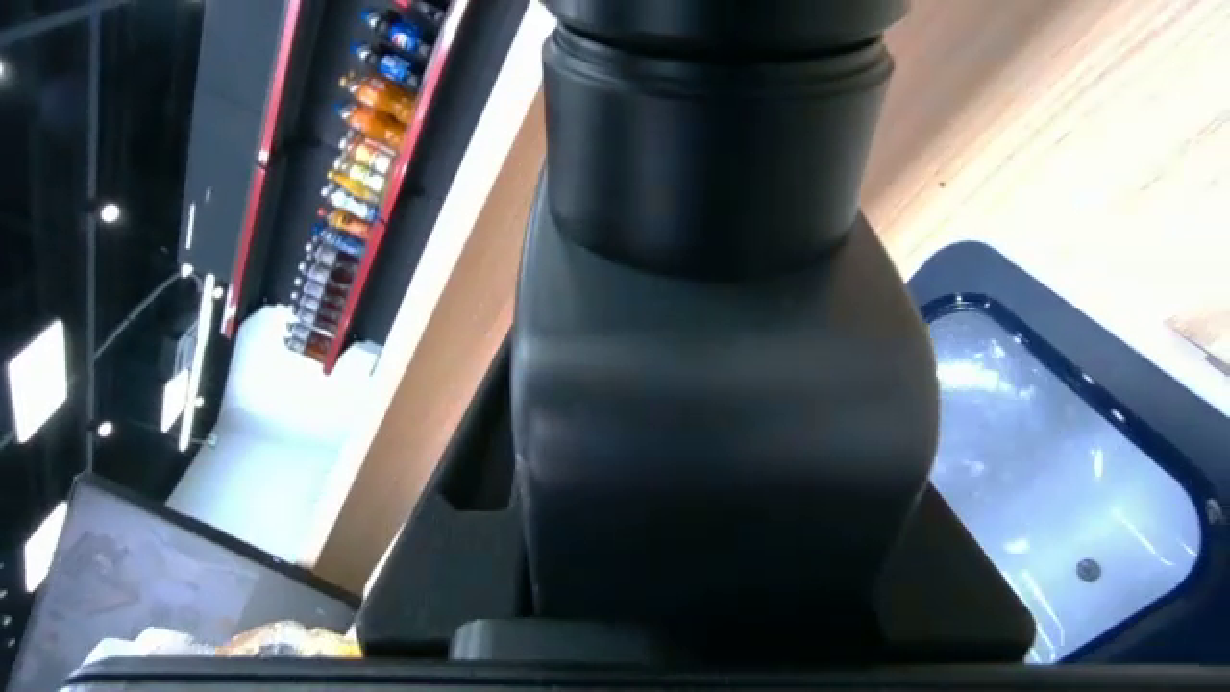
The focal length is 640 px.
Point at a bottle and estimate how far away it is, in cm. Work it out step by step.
Position in the image: (366, 118)
Endpoints: (337, 107), (403, 137)
Size in pixels = sqrt((403 - 337)^2 + (137 - 107)^2) = 72 px
Actual size: about 21.9 cm
Depth = focal length * actual size / size in pixels = 640 * 21.9 / 72 = 194.7 cm
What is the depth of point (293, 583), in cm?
57.5
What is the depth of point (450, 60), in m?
1.708
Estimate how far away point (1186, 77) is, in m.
0.189
